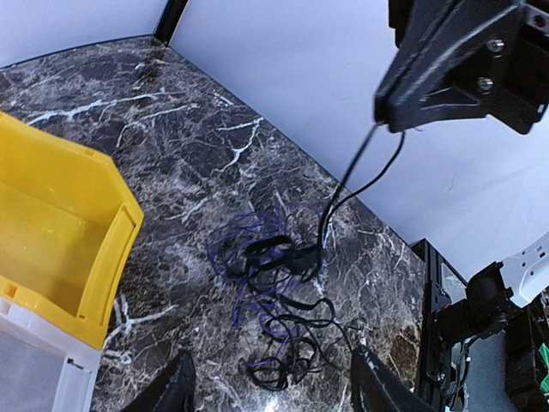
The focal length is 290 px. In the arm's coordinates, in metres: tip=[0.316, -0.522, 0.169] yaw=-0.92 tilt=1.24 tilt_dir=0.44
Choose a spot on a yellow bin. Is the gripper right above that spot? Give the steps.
Yellow bin: pixel (71, 216)
Where the gripper would land: (174, 395)
Offset right in the image ~ -0.122 m
Offset up in the image ~ 0.123 m
Image right, in the arm's axes = (cos(yaw), sin(yaw)) = (cos(-0.92), sin(-0.92)) = (0.606, -0.796)
Image up, in the arm's axes = (-sin(yaw), cos(yaw)) = (0.796, 0.606)
Move = offset right * image right + offset up * image up = -0.122 * (0.606, -0.796) + 0.123 * (0.796, 0.606) = (0.024, 0.172) m
Target = tip + move = (0.316, -0.522) + (0.024, 0.172) = (0.340, -0.350) m
Length of the move = sqrt(0.024**2 + 0.172**2) = 0.174 m
Lined up (within 0.02 m)? 0.174 >= 0.02, so no
